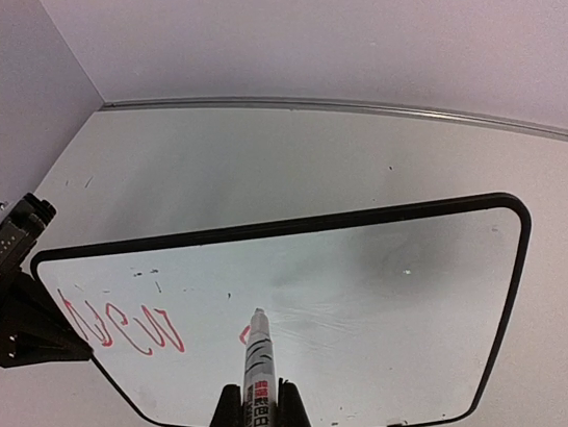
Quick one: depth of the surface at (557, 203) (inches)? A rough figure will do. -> approx. 14 inches
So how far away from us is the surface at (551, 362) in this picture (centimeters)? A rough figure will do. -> approx. 26 centimeters
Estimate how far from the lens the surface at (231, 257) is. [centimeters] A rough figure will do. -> approx. 18 centimeters
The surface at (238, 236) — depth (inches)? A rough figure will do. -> approx. 7 inches
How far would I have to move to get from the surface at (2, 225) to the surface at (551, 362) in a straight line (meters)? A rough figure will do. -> approx. 0.47 meters
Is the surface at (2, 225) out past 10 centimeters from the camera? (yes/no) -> yes
